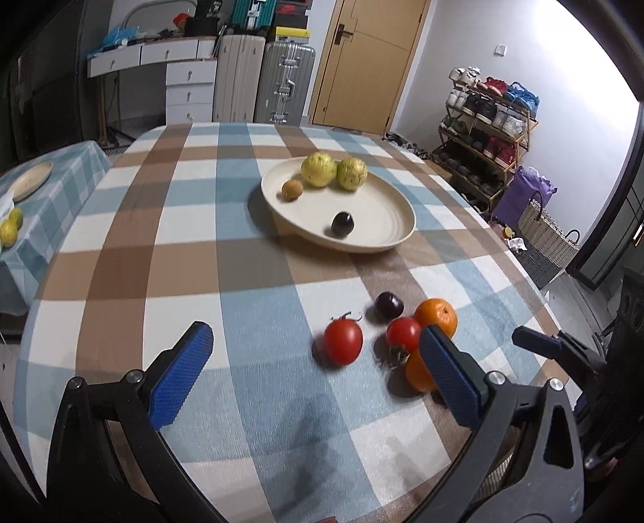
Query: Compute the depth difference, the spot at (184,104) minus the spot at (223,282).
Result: 1.18 m
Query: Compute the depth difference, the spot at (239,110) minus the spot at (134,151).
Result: 1.15 m
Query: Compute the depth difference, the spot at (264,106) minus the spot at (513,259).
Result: 1.15 m
